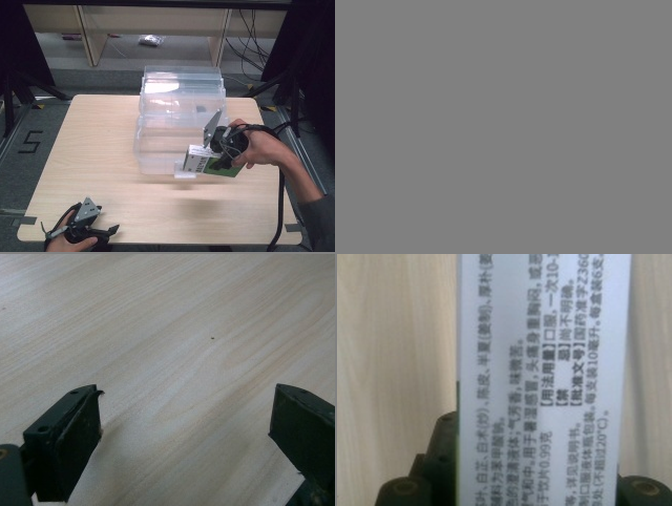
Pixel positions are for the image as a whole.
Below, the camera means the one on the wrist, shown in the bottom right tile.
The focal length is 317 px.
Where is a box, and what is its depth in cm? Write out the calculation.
Location: (543, 401)
Opposite edges: (459, 413), (622, 414)
Size in the image = sqrt((622 - 459)^2 + (414 - 413)^2) = 163 px
Actual size: about 3.3 cm
Distance = focal length * actual size / size in the image = 317 * 3.3 / 163 = 6.4 cm
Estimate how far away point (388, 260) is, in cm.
26.5
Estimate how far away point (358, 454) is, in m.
0.275
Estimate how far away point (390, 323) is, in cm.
26.9
